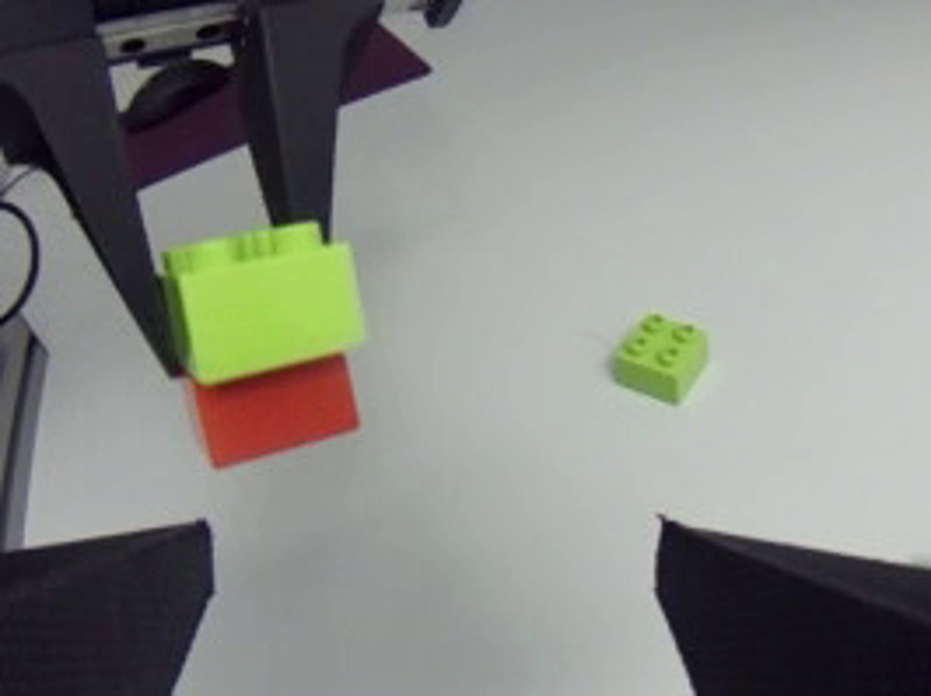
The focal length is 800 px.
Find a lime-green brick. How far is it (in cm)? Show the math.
Position in the image: (260, 288)
Edges: (174, 320), (356, 283)
Size in the image = sqrt((356 - 174)**2 + (320 - 283)**2) = 186 px
Real size ~ 3.3 cm
Depth = focal length * real size / size in the image = 800 * 3.3 / 186 = 14.2 cm
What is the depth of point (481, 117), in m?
0.60
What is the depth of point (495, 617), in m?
0.28
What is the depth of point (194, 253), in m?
0.14
